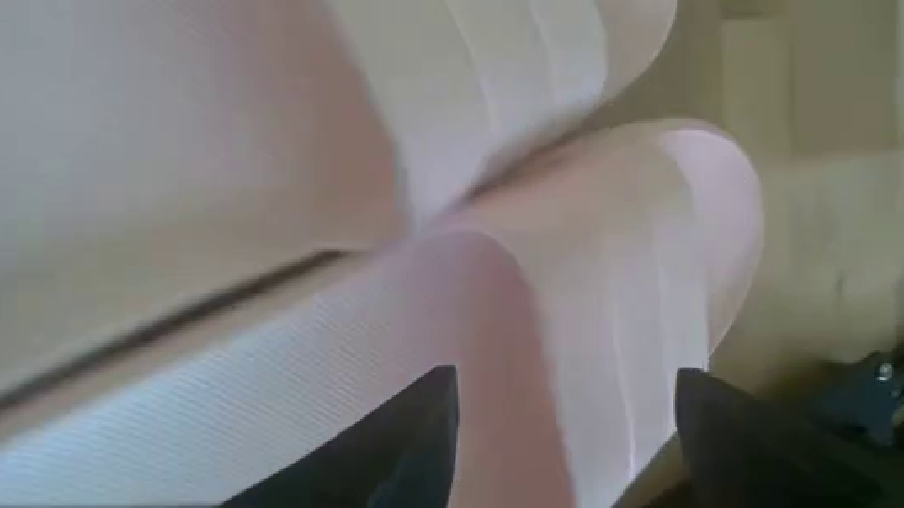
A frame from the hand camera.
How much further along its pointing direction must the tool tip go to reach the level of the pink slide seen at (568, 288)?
0.024 m
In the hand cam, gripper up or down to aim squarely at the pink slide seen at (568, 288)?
Up
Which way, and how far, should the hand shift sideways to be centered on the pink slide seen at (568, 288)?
0.002 m to the left
